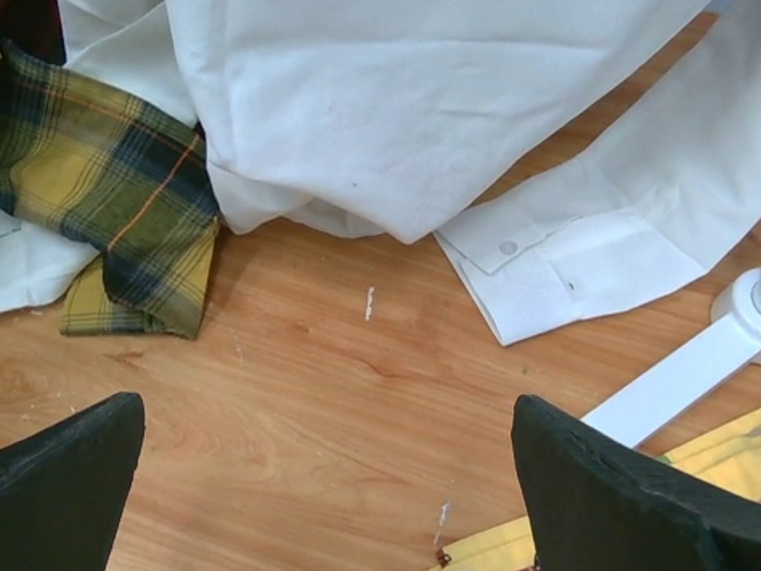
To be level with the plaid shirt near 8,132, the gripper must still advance 0.263 m.
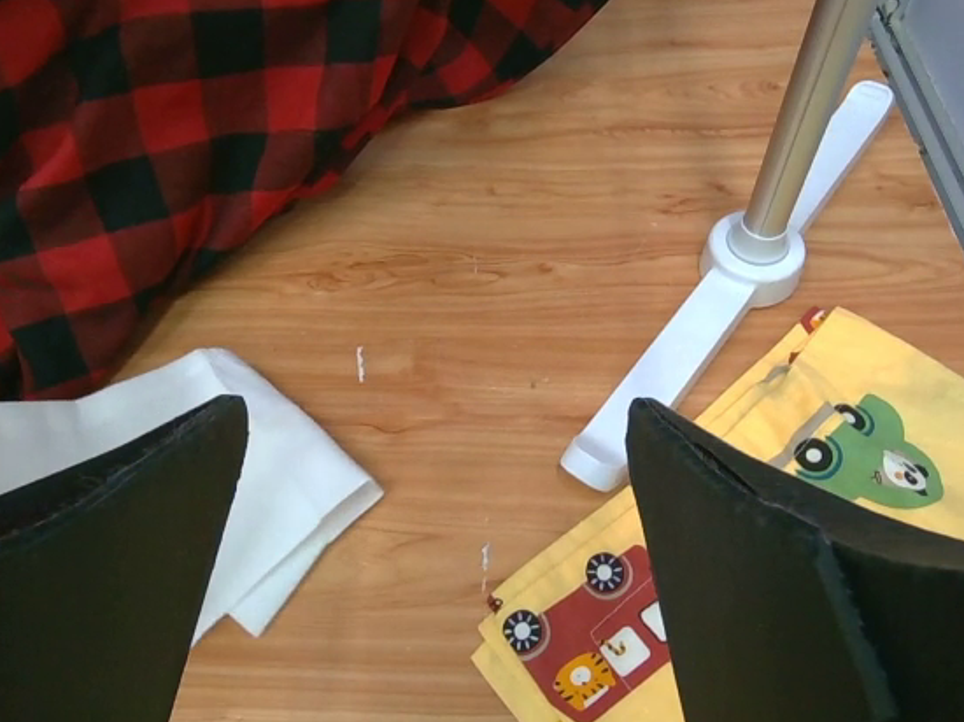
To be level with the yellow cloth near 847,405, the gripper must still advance 0.121 m.
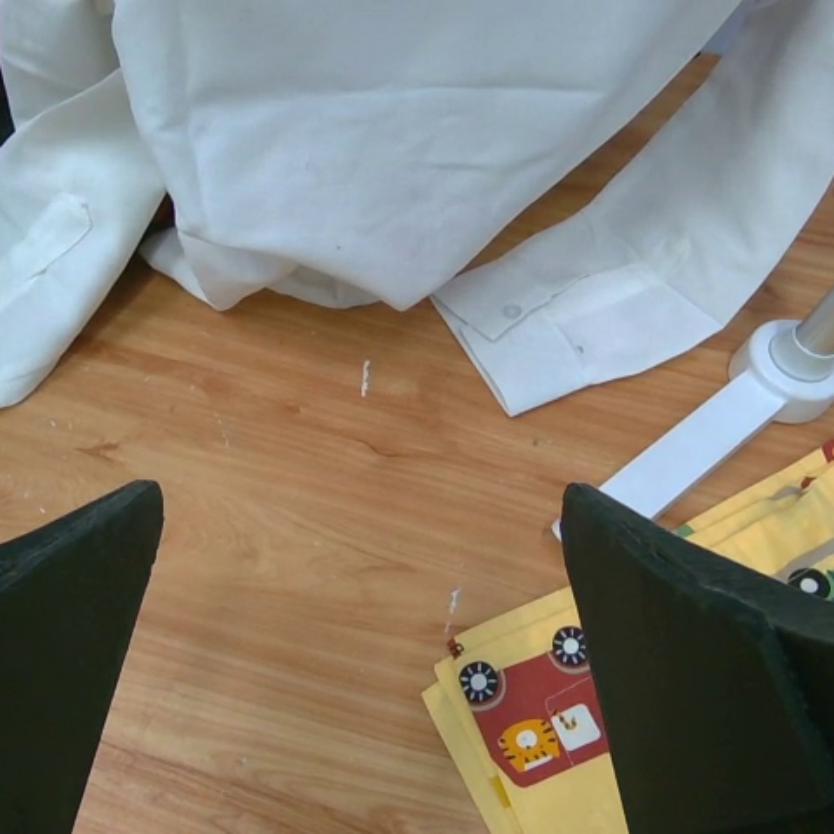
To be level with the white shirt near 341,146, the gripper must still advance 0.204 m.
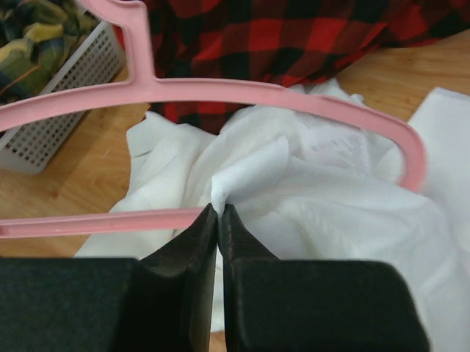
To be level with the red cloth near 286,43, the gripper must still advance 0.290 m.
